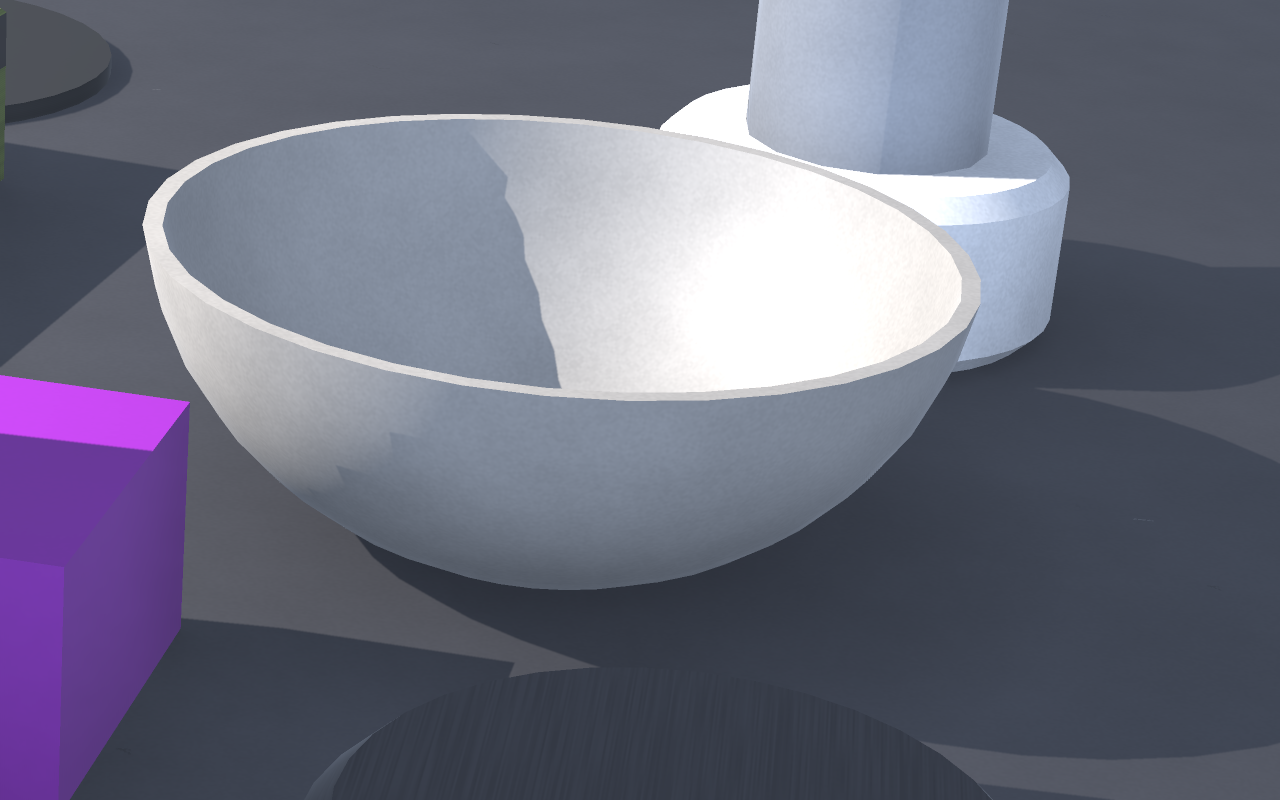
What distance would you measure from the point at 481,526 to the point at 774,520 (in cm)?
4.4

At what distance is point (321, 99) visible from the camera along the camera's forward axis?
70.2 cm

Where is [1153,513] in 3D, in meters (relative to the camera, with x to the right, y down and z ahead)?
(0.087, 0.019, 0.526)

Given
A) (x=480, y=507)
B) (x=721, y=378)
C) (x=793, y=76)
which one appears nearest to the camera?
(x=480, y=507)

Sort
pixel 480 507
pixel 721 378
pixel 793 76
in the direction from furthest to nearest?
pixel 793 76 > pixel 721 378 > pixel 480 507

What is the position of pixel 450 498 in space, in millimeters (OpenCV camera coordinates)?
(-27, 14, 439)

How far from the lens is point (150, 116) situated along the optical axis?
0.679m

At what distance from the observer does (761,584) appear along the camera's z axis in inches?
19.09

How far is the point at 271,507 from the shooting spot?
495 millimetres

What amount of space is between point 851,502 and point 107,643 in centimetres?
15.1

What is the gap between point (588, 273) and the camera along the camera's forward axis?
0.543m

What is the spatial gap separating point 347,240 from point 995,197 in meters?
0.122

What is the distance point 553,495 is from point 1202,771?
0.101m

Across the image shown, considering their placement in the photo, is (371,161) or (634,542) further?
(371,161)

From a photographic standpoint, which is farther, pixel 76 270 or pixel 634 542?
pixel 76 270

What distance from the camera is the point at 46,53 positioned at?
70.2 centimetres

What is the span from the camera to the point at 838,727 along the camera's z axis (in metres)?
0.368

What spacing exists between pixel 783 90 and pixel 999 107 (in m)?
0.184

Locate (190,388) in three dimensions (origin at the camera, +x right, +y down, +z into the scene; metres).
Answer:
(-0.078, -0.002, 0.537)

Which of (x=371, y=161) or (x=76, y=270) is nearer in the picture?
(x=371, y=161)

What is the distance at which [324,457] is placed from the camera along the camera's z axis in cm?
44.4

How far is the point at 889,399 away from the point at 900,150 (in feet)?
0.428

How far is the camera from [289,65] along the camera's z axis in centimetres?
72.5
